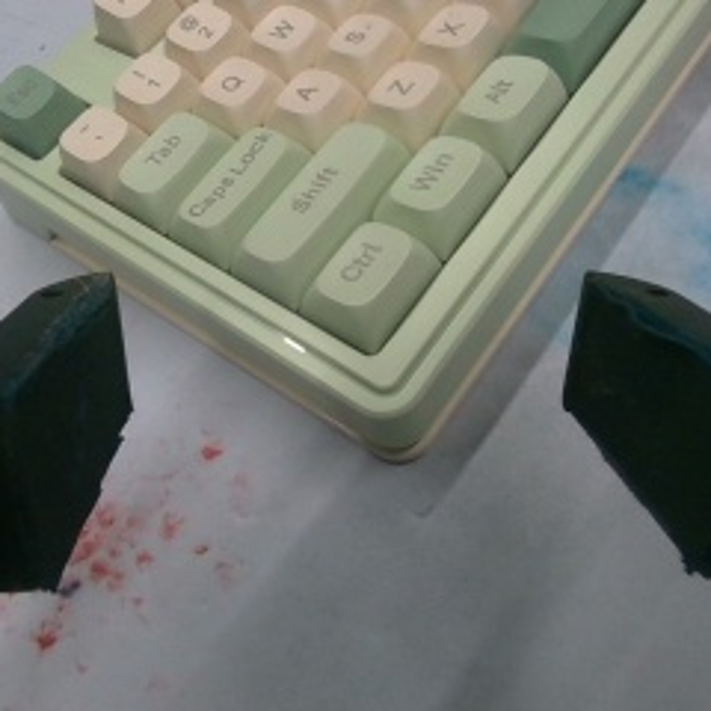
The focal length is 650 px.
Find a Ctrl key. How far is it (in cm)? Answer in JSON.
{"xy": [380, 271], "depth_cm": 11.6}
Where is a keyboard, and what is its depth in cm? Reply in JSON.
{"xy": [330, 167], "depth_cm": 13.0}
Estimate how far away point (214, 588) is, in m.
0.127
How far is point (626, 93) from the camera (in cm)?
13.0
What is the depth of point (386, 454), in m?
0.127
